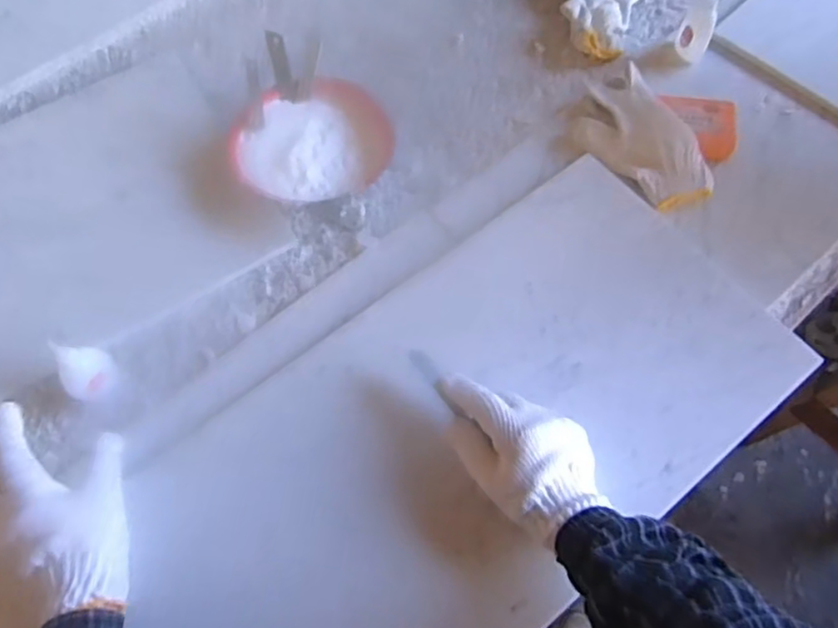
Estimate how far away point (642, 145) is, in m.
0.68
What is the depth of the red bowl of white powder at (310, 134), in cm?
69.4
